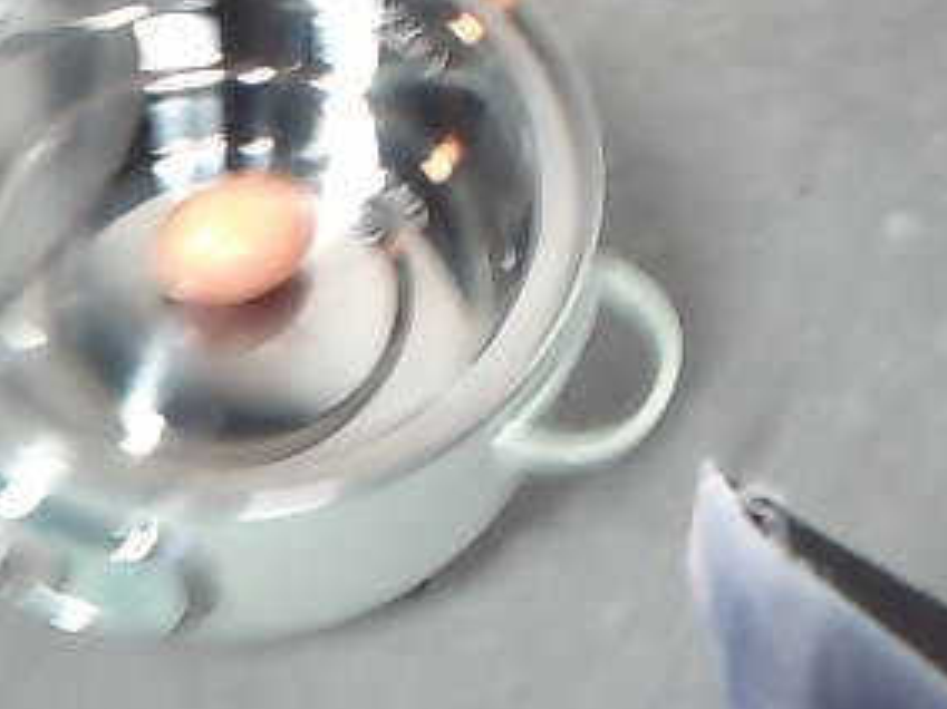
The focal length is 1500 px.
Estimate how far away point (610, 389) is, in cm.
57.8
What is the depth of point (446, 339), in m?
0.530
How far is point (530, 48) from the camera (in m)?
0.481
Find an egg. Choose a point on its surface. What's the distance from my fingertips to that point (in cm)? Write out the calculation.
Where the fingertips would meet: at (289, 513), depth ~ 13.4 cm
Egg: at (232, 245), depth ~ 52.1 cm
Ahead = object depth - fingertip depth = 52.1 - 13.4 = 38.7 cm
Right of the fingertips ~ -2.0 cm
Down from the fingertips ~ -1.8 cm
Straight-line distance = sqrt(ahead**2 + right**2 + down**2) = sqrt(38.7**2 + (-2.0)**2 + (-1.8)**2) = 38.8 cm
